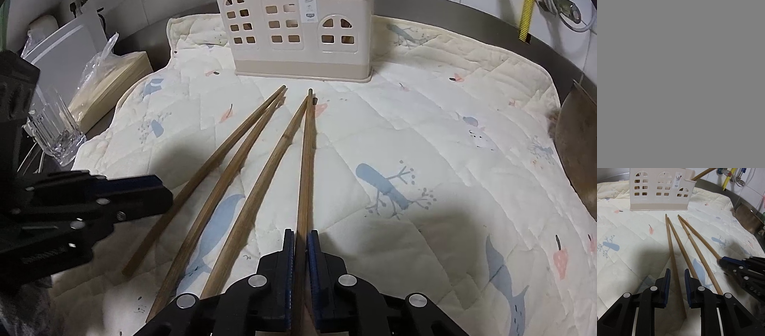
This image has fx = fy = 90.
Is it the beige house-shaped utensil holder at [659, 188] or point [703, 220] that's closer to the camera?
beige house-shaped utensil holder at [659, 188]

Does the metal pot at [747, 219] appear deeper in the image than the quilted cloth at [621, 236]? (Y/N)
Y

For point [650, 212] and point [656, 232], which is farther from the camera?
point [650, 212]

